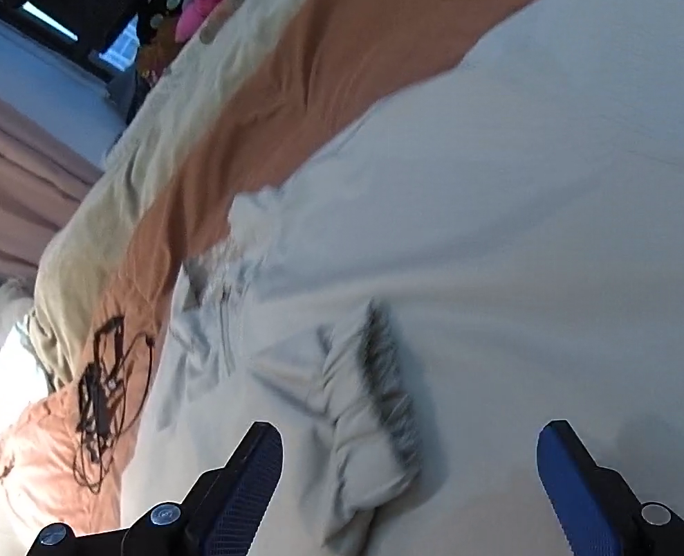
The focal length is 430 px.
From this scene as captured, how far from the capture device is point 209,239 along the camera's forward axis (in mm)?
584

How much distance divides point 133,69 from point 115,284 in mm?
1513

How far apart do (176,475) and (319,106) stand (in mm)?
441

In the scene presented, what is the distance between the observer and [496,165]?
0.734 feet

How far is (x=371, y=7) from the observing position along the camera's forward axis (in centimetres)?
46.6

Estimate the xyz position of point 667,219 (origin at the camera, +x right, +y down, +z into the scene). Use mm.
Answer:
(126, -27, 132)

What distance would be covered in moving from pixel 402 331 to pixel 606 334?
0.358 feet

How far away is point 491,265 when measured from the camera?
7.73 inches

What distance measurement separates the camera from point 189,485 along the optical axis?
330mm

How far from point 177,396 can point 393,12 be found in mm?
507

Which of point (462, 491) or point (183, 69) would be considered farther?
point (183, 69)

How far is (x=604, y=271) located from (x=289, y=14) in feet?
2.376

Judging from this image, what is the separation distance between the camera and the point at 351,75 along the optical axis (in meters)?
0.472

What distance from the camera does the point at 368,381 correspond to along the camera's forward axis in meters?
0.202

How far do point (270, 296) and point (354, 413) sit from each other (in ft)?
0.598

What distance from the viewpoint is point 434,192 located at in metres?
0.254

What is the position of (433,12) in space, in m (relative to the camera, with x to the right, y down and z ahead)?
(0.087, -0.296, 0.399)

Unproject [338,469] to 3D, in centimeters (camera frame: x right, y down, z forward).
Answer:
(-0.4, 9.0, 18.8)

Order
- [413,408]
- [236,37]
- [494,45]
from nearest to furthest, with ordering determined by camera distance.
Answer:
1. [413,408]
2. [494,45]
3. [236,37]

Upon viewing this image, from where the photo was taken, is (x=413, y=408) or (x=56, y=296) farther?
(x=56, y=296)

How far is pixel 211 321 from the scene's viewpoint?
439 millimetres

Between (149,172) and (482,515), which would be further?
(149,172)

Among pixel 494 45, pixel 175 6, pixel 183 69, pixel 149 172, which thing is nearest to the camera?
pixel 494 45
